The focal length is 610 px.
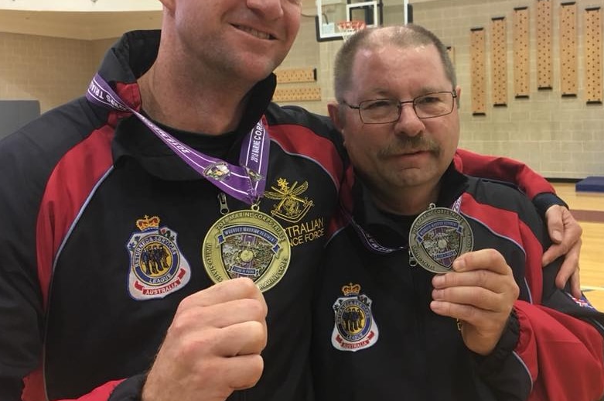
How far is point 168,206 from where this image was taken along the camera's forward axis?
135cm

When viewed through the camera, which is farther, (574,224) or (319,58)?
(319,58)

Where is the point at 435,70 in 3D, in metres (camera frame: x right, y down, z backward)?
(0.34, -0.34, -1.58)

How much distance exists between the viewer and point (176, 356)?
100 centimetres

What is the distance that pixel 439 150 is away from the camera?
1.56 meters

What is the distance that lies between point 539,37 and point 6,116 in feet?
34.0

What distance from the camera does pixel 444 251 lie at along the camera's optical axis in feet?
4.75

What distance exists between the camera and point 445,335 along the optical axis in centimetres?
155

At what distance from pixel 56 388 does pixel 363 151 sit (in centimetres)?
92

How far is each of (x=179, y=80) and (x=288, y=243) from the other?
459 mm

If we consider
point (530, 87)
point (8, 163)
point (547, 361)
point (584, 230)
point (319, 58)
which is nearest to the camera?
point (8, 163)

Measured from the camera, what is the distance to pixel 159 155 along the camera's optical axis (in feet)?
4.39

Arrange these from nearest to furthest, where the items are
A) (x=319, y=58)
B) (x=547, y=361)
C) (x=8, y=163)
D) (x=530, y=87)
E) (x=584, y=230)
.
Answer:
(x=8, y=163) → (x=547, y=361) → (x=584, y=230) → (x=530, y=87) → (x=319, y=58)

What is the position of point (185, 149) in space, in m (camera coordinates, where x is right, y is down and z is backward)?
(-0.26, -0.11, -1.36)

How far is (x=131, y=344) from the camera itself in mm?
1299

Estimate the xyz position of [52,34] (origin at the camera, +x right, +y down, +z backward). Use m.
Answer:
(-5.91, -3.94, -14.60)

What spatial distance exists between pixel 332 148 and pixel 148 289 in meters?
0.67

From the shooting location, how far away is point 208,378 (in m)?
0.99

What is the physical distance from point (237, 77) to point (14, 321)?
0.68 meters

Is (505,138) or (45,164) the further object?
(505,138)

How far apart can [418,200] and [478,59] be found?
10.2m

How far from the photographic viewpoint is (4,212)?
1.18 metres

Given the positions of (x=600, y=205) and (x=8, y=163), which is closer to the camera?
(x=8, y=163)
